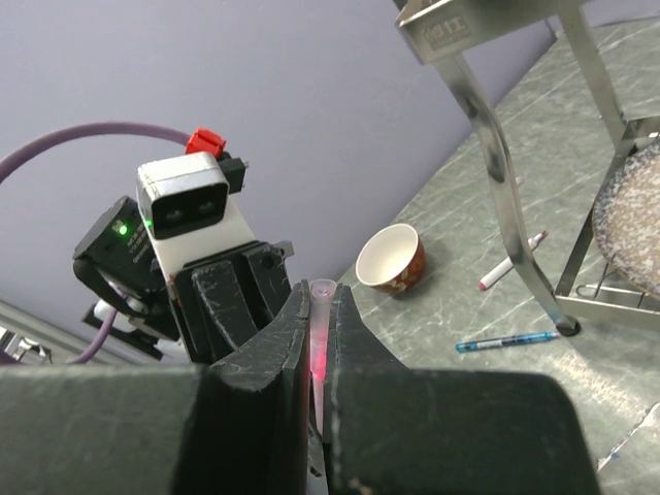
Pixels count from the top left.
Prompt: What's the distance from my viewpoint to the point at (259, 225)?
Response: ~72.3 centimetres

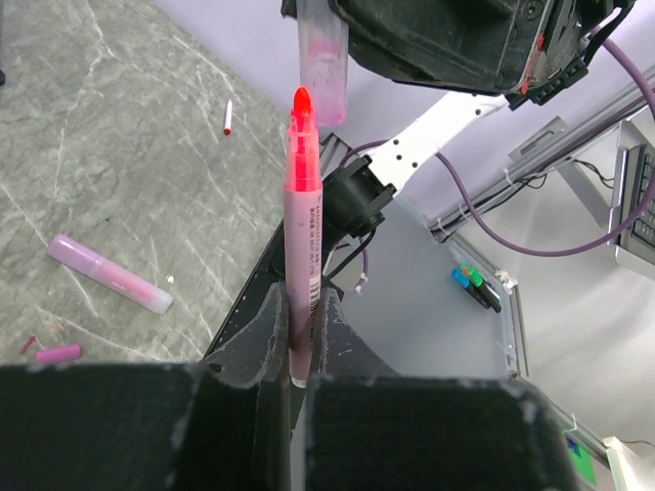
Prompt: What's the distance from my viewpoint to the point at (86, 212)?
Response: ~40.8 centimetres

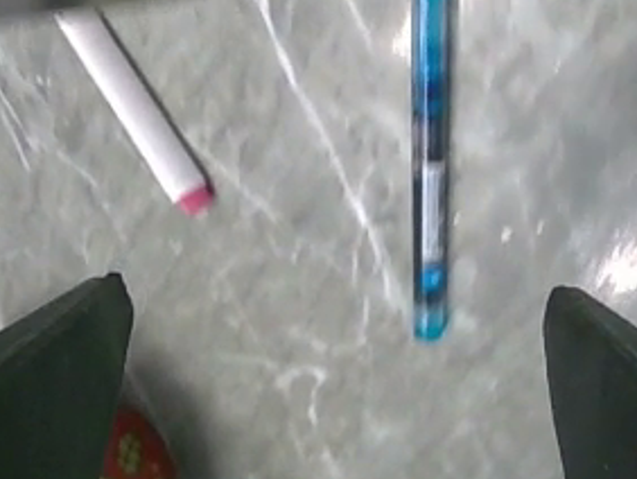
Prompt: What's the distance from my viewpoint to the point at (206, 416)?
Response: ~35.8 centimetres

